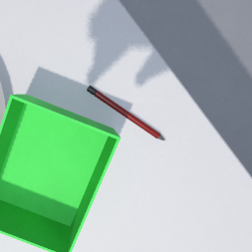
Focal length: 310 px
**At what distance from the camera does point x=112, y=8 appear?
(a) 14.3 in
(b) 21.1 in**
a

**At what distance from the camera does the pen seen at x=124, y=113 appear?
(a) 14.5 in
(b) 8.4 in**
a

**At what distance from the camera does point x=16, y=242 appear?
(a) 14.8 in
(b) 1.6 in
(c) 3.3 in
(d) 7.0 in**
a

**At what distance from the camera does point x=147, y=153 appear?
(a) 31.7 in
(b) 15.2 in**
b

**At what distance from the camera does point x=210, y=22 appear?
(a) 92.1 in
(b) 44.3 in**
b

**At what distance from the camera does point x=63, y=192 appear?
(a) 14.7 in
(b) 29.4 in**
a

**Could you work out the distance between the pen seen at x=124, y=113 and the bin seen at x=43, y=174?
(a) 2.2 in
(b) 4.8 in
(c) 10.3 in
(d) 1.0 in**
b

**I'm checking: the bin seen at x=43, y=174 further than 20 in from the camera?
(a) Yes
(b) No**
b

